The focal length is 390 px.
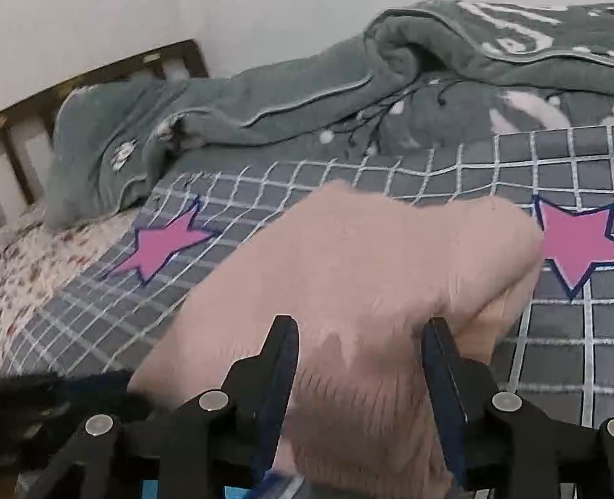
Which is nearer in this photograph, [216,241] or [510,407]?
[510,407]

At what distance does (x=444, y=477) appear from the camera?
0.14 m

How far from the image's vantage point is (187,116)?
609mm

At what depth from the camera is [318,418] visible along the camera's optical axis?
0.14 metres

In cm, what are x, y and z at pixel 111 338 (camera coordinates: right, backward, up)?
(-18.7, -33.3, -8.4)

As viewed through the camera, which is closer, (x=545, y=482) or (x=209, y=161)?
(x=545, y=482)

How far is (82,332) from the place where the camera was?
0.36 m

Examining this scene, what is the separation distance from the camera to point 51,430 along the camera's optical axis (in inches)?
5.63

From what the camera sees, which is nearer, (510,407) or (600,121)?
(510,407)

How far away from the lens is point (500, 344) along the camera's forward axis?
21.0cm

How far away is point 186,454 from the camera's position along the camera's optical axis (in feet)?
0.21

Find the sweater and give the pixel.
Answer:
[353, 304]

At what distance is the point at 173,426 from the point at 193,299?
157 millimetres

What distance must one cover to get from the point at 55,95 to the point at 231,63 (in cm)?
55.6

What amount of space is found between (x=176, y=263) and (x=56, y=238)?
1.593 feet

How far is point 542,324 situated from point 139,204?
0.74 metres

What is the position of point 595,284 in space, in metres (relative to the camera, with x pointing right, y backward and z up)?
(0.196, -0.215, -0.027)

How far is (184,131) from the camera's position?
0.62 m
